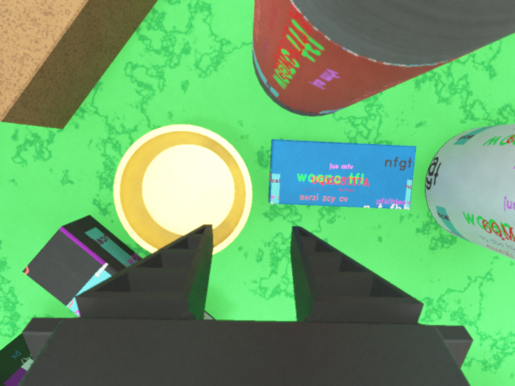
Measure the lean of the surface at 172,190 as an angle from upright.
Approx. 90 deg.
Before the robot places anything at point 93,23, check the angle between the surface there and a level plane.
Approx. 90 deg.
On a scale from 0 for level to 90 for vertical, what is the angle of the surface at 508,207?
Approx. 90 deg.
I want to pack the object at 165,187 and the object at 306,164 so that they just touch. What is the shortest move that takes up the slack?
Approx. 12 millimetres.
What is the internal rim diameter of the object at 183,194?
Approx. 65 millimetres.
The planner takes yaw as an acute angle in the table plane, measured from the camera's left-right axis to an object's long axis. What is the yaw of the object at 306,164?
Approx. 3 deg.
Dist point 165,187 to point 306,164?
Approx. 80 millimetres.
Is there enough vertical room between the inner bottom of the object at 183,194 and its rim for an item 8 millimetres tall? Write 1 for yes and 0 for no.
1
